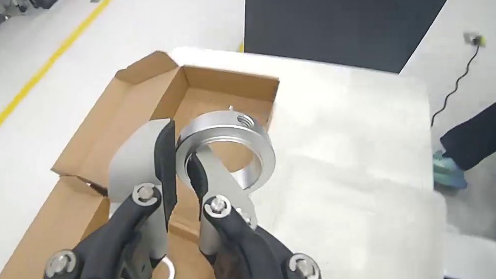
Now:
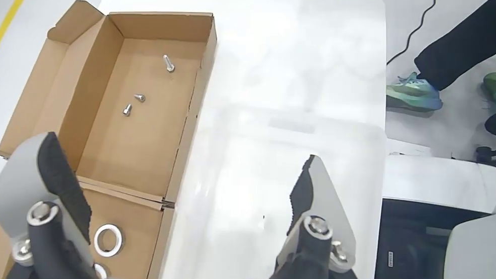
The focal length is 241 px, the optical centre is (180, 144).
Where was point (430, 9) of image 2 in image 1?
[453, 93]
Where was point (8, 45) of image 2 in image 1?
[54, 76]
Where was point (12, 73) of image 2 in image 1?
[52, 100]
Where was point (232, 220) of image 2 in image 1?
hidden
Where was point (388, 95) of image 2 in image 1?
hidden
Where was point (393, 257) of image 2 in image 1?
out of view
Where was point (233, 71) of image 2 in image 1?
[290, 129]
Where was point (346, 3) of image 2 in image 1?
[393, 84]
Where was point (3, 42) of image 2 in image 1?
[49, 72]
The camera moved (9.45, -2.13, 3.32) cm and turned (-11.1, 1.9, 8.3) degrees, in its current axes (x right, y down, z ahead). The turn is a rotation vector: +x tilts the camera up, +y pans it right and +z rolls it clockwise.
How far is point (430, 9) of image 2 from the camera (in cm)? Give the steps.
In image 1: (453, 93)
Lens distortion: too large to triangulate
Estimated depth ≈ 108.6 cm
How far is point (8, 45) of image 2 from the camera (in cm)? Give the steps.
In image 1: (54, 76)
Lens distortion: too large to triangulate
Estimated depth ≈ 173.4 cm
